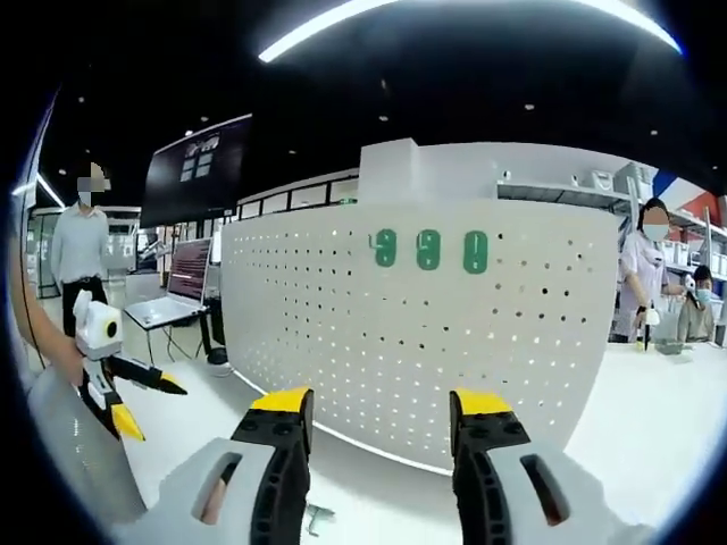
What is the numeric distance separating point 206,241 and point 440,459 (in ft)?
2.989

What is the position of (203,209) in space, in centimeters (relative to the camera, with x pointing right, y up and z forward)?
(-55.6, 22.3, 60.7)

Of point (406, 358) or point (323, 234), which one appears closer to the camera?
point (406, 358)

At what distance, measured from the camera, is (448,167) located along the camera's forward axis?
2.582m

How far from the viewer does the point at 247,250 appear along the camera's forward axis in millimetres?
432

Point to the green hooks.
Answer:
[428,250]

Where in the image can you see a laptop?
[170,307]

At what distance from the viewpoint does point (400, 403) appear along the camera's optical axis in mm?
287

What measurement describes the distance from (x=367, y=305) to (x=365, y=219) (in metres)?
0.108

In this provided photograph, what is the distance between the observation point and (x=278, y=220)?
37.6 cm

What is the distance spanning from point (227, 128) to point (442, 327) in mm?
872

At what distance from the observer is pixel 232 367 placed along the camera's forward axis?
513 mm

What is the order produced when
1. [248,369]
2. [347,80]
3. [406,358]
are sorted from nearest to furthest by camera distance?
1. [406,358]
2. [248,369]
3. [347,80]

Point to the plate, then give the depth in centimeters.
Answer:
(432, 340), 26.2 centimeters

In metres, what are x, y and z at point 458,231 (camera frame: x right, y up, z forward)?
(0.087, 0.050, 0.242)

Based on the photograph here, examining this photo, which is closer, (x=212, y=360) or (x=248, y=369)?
(x=248, y=369)

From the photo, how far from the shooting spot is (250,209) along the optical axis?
208.88 inches

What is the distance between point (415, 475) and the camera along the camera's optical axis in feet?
0.856

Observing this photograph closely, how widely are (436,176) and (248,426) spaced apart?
9.841 feet

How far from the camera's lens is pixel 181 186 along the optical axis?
1.994 ft
